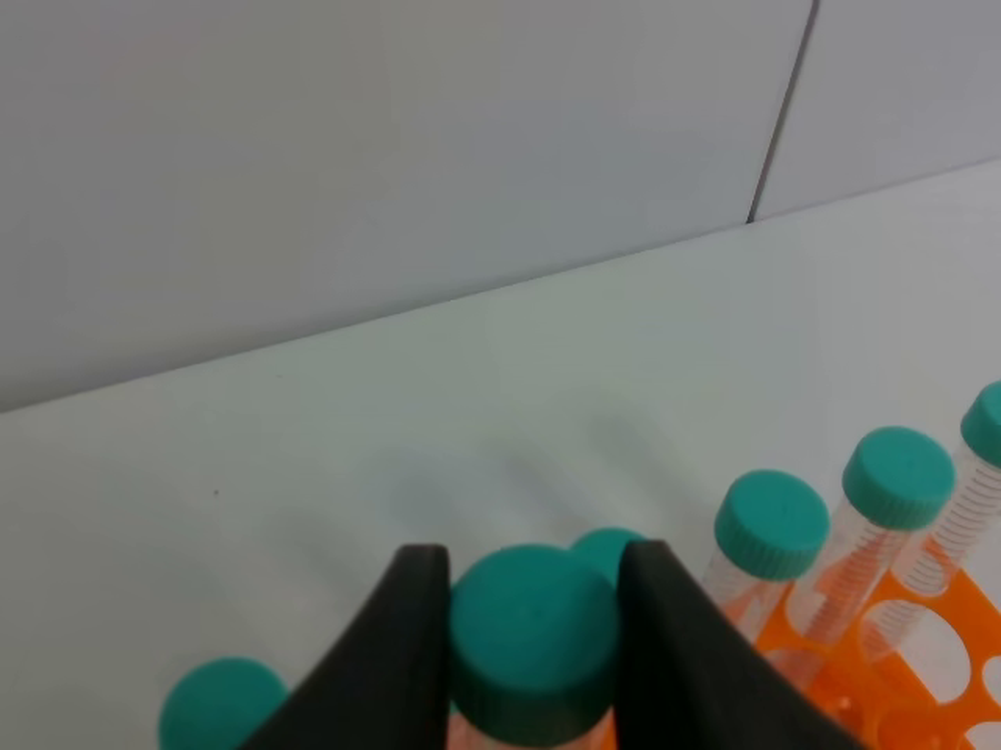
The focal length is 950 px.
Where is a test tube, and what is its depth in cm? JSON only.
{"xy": [773, 524], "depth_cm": 18.9}
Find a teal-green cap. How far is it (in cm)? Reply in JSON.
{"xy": [534, 617], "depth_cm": 10.4}
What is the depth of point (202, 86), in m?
0.301
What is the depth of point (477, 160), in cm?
37.2
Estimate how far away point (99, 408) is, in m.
0.355
